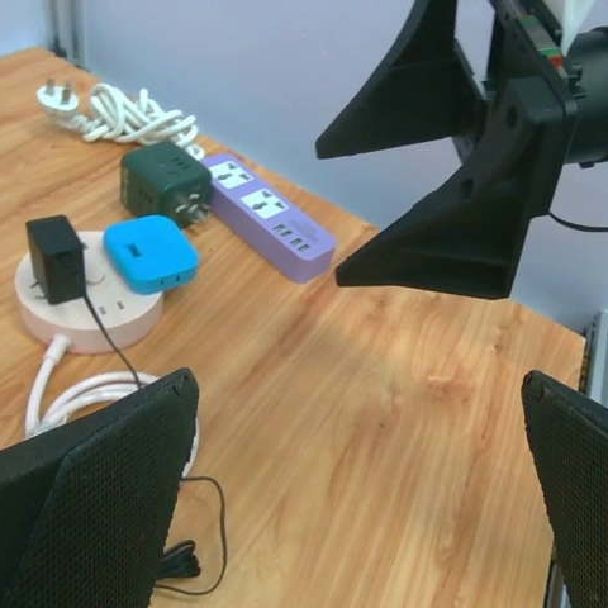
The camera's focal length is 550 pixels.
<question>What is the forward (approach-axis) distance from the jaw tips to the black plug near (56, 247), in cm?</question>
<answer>16.8 cm.</answer>
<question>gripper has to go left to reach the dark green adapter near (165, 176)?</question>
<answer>Yep</answer>
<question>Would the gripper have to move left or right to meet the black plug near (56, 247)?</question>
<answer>Looks like left.</answer>
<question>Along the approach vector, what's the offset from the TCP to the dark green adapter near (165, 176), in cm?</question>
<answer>29.5 cm.</answer>
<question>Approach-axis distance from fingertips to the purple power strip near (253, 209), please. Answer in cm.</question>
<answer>Around 31.1 cm forward.</answer>
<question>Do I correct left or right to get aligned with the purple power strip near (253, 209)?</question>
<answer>Easy: left.</answer>
